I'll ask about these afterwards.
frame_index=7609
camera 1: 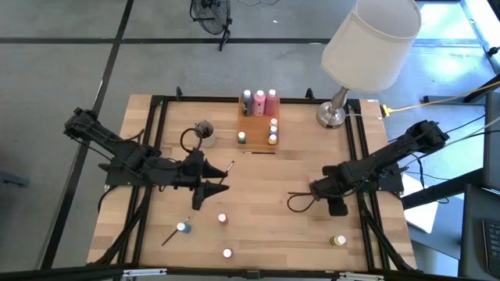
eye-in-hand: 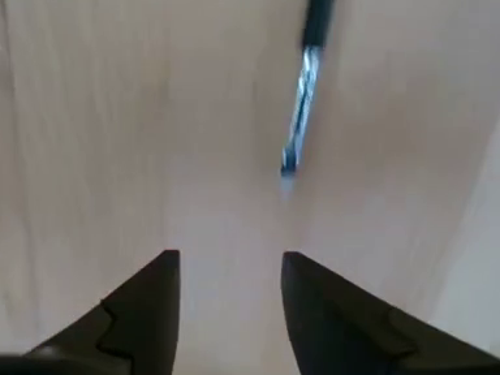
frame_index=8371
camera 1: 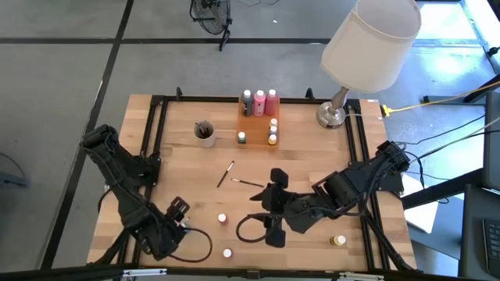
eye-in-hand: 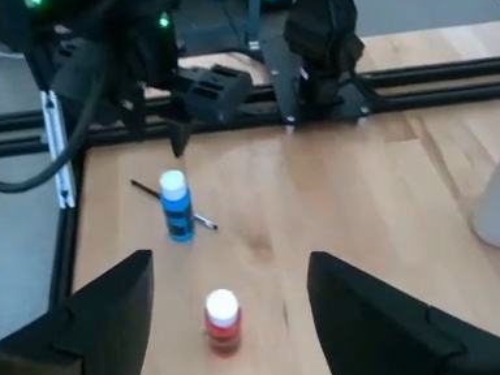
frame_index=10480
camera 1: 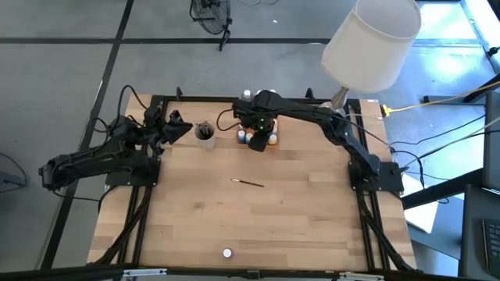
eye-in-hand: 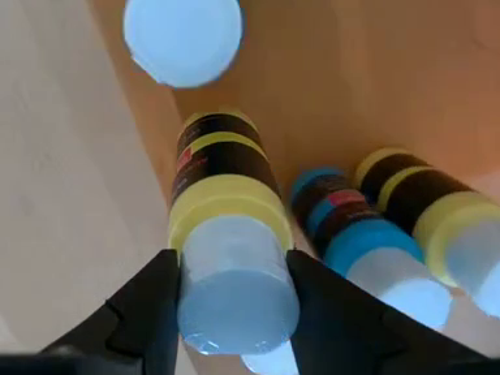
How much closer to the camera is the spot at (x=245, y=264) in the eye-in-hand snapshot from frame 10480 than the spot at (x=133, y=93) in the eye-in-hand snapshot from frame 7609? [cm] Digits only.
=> 3.5
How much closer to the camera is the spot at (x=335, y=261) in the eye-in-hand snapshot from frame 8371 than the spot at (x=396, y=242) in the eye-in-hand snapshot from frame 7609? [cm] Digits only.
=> 4.1
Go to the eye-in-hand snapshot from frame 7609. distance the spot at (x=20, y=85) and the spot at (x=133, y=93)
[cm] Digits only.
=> 3.5
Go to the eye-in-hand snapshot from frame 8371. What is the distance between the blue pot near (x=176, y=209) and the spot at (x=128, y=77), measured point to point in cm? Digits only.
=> 18.7
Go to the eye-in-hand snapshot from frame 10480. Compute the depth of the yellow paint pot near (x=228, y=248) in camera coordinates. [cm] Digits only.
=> 9.1
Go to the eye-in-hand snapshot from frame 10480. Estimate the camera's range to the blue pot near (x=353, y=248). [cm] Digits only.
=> 15.2
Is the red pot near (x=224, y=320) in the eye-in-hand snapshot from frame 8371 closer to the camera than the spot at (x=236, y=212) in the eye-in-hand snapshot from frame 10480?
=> nope
